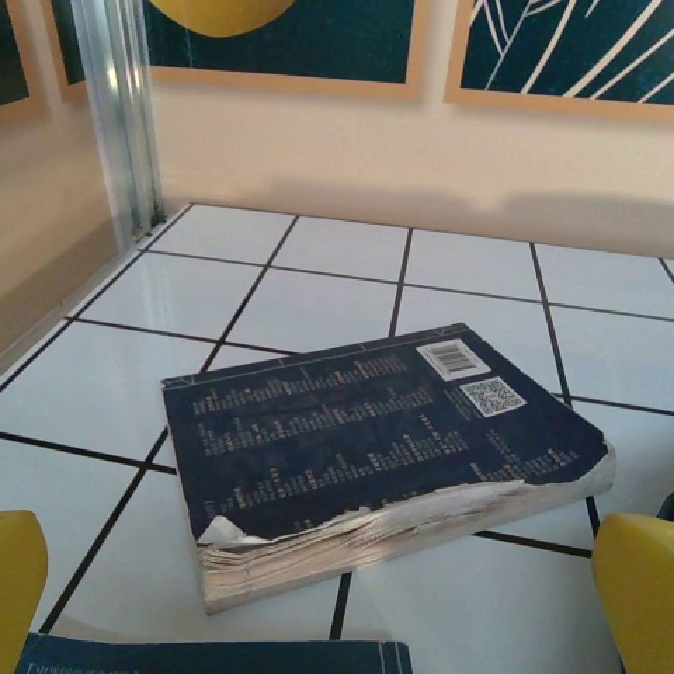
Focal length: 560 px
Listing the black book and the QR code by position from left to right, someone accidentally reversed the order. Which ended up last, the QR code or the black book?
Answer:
the black book
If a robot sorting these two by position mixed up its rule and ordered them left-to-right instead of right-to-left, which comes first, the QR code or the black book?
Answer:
the black book
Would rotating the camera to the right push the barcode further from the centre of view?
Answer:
no
